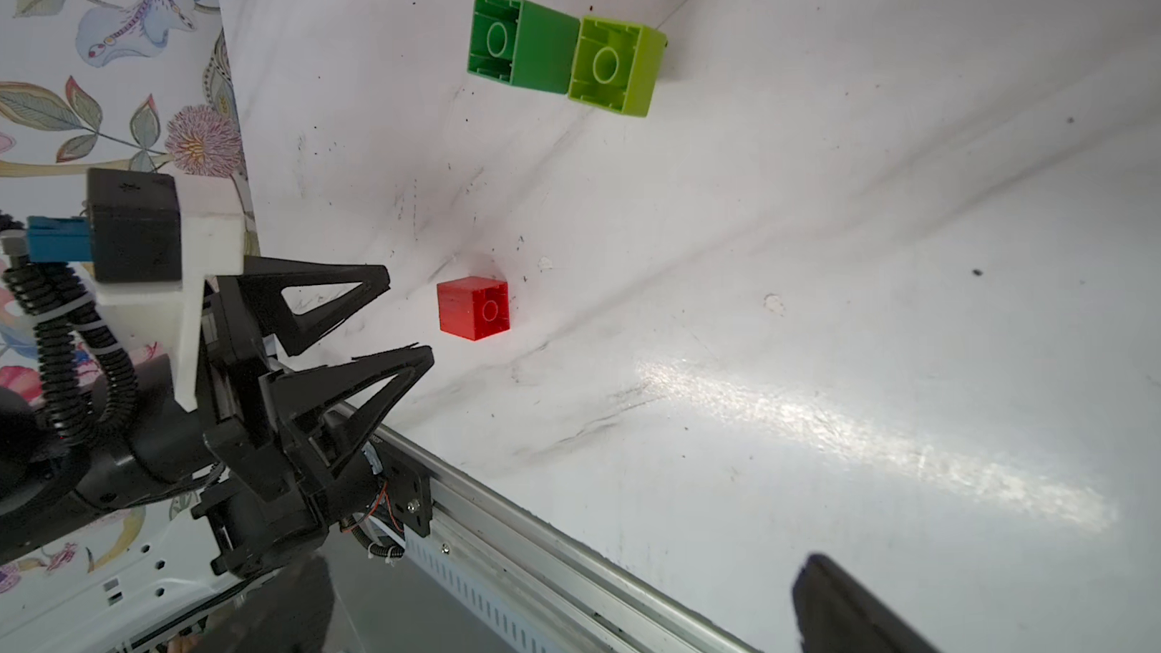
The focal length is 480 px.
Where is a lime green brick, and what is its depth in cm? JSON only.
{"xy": [615, 66], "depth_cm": 21.0}
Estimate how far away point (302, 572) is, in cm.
8.8
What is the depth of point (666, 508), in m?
0.28
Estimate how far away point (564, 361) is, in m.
0.31
